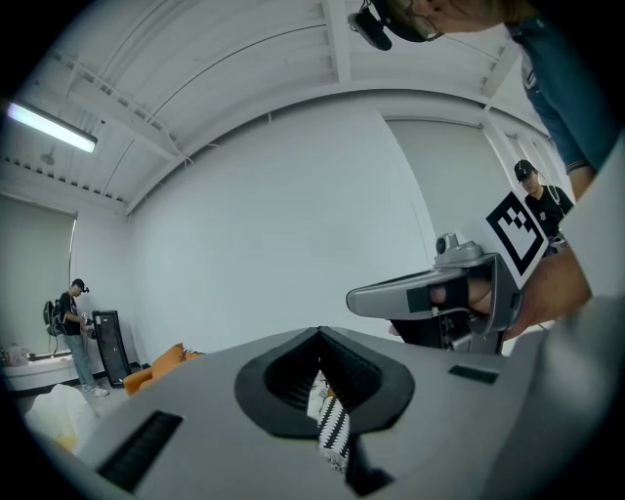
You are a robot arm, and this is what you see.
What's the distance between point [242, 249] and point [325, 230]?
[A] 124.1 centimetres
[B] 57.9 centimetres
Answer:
[B]
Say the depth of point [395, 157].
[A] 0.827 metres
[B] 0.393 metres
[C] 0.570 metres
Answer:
[A]
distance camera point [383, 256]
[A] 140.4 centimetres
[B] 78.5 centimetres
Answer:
[B]
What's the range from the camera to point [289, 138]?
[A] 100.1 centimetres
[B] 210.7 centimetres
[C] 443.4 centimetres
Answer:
[A]
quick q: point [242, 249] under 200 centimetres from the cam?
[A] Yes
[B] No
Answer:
[A]
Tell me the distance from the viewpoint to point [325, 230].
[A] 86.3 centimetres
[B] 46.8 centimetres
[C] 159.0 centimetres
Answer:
[A]
